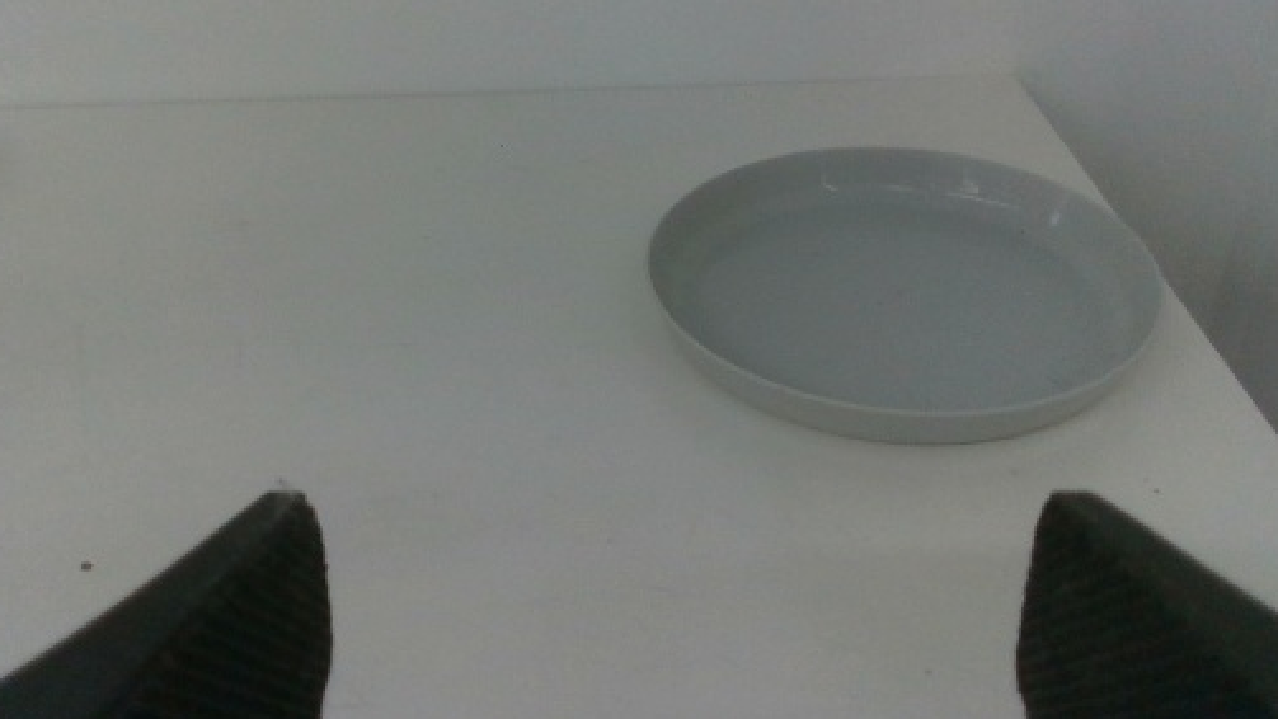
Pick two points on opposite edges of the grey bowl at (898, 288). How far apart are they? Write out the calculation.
Physical span ≈ 18.0 cm
Edges: (654, 295), (1162, 295)
Span in pixels = 1162 - 654 = 508 px
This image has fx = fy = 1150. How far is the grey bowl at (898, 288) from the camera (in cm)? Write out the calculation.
Depth = focal length × physical span / span in pixels = 1150 × 18.0 / 508 = 40.7 cm
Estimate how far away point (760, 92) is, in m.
0.617
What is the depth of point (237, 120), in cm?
59.3
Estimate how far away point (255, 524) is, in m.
0.106
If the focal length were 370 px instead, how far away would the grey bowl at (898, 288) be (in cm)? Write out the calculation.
Depth = focal length × physical span / span in pixels = 370 × 18.0 / 508 = 13.1 cm
